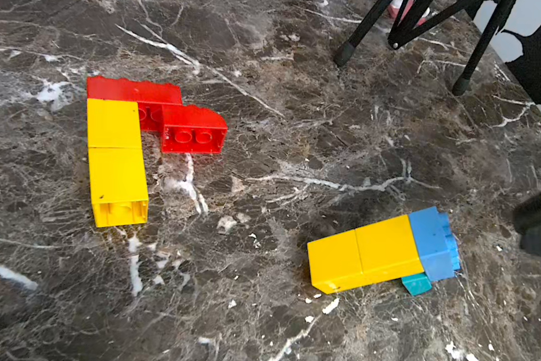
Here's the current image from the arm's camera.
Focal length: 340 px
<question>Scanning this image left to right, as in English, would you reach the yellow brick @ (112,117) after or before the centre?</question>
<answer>before</answer>
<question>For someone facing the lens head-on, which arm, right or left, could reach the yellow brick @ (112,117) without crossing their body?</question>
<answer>right</answer>
